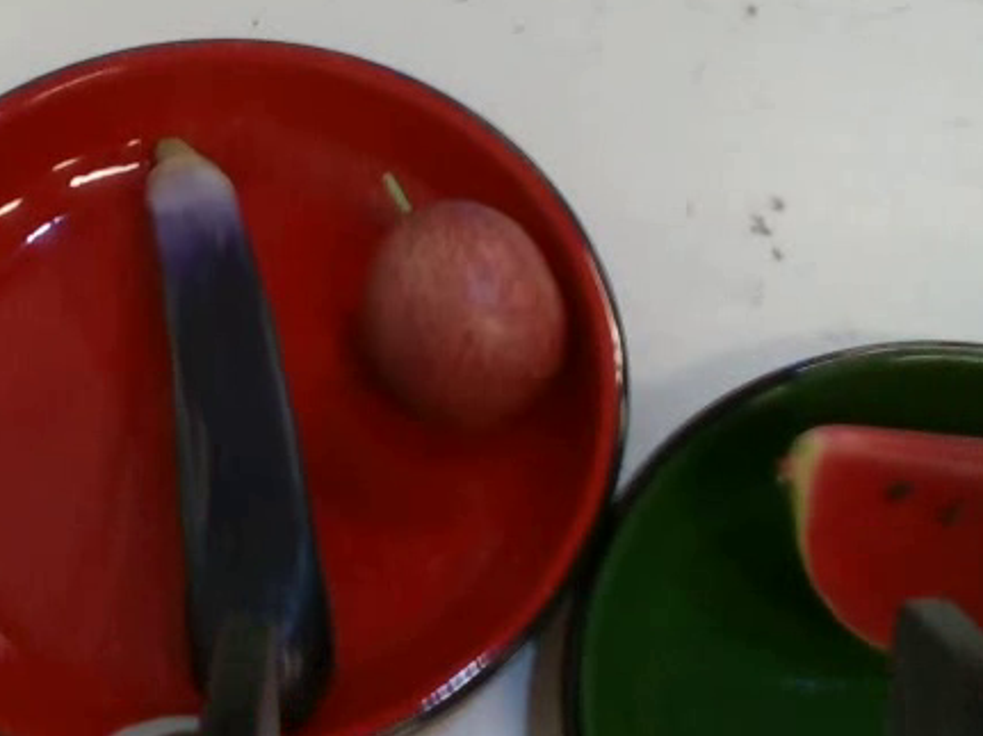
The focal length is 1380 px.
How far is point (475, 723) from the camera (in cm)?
38.5
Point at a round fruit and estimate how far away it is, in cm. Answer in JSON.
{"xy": [464, 313], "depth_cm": 38.1}
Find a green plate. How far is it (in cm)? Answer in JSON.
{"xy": [685, 728], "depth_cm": 37.6}
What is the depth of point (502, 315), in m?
0.382
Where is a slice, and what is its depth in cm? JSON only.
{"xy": [929, 532], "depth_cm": 33.8}
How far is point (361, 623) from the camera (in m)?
0.396
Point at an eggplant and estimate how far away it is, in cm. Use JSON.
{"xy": [231, 454], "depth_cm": 38.3}
